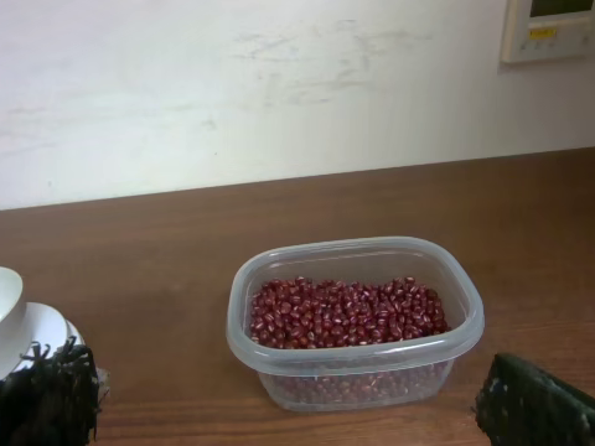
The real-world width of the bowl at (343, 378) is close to 15 cm.
